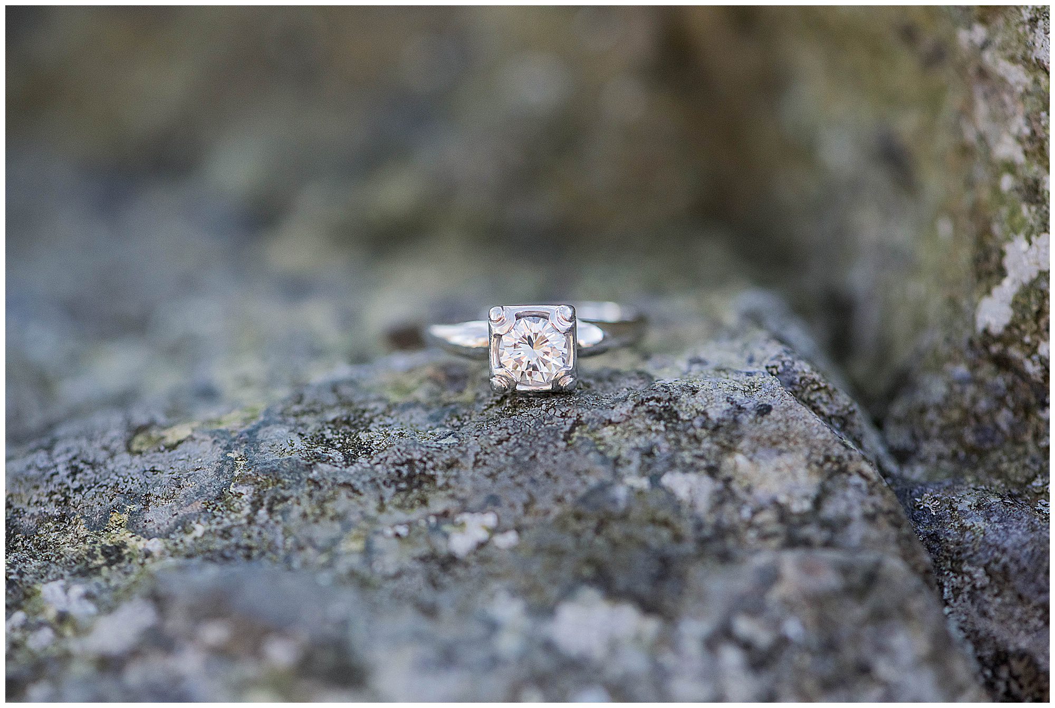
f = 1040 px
Find the distance between the engagement ring and the camera. I need it in inches.
Approximately 3.4 inches

Say how far the engagement ring at pixel column 539, row 341 is from the ring shank at pixel column 587, row 329. I need it in inches.
Approximately 0.3 inches

Would you say the spot at column 650, row 555 or the spot at column 112, row 329 is farther from the camera?
The spot at column 112, row 329

How far away does the ring shank sit from the point where this was shot, in inches?
Approximately 3.7 inches

How far is the spot at column 630, row 476 from where the picture was taken, in inches?
Approximately 3.1 inches

What distance separates the spot at column 630, row 476 from the spot at column 497, row 582, in inches?
Approximately 0.5 inches

Tell me how far it is between the spot at column 650, row 555 and the spot at column 112, row 329. I need it in inches.
Approximately 2.9 inches

Find the depth of the spot at column 497, row 582. I need it in inches.
Approximately 2.9 inches

